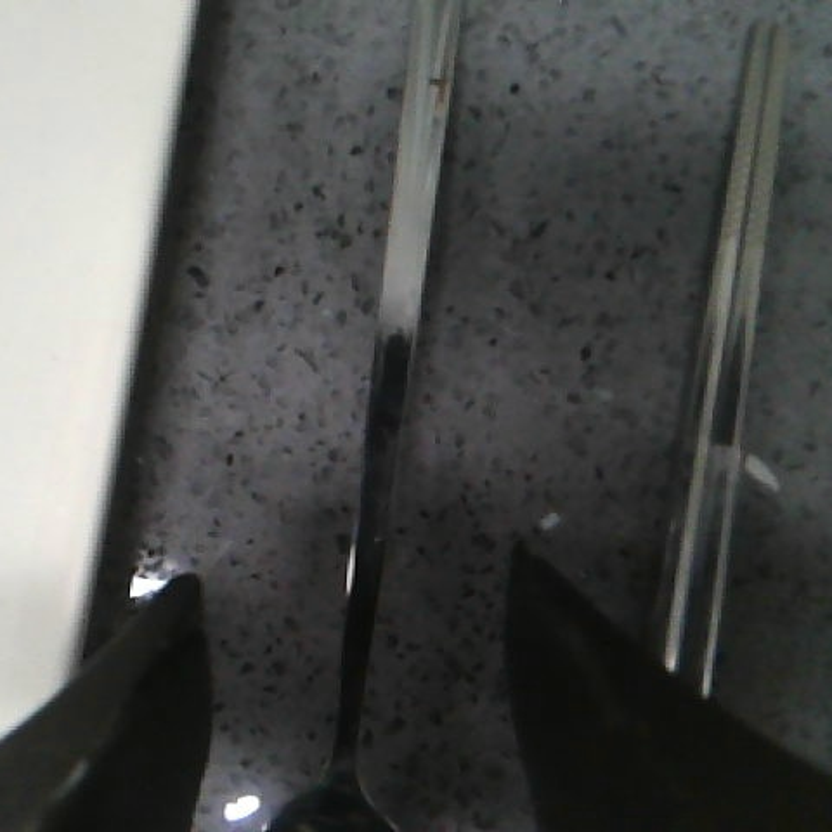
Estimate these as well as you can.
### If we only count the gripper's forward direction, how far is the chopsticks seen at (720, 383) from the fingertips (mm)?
45 mm

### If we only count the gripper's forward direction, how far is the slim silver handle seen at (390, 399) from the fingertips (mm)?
44 mm

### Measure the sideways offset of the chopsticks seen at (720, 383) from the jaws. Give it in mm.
63 mm right

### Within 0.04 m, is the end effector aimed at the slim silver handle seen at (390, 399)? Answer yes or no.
yes

